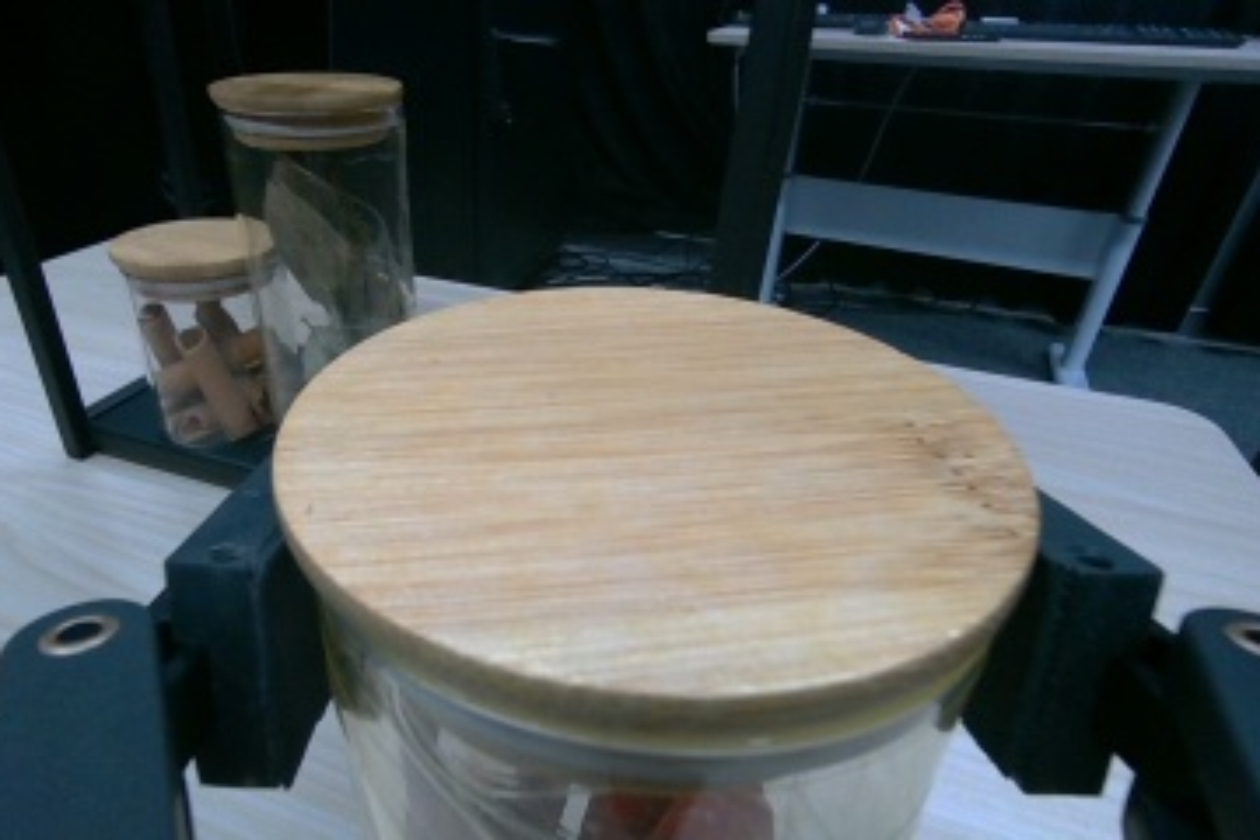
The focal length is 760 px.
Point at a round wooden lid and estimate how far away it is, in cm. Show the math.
Location: (659, 516)
Edge pixels: (279, 506), (1035, 533)
Span in pixels = √((1035 - 279)² + (533 - 506)²) = 756 px
Physical span ≈ 6.3 cm
Distance = focal length × physical span / span in pixels = 760 × 6.3 / 756 = 6.3 cm
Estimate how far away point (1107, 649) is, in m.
0.067
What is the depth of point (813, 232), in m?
1.935
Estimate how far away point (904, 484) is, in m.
0.067
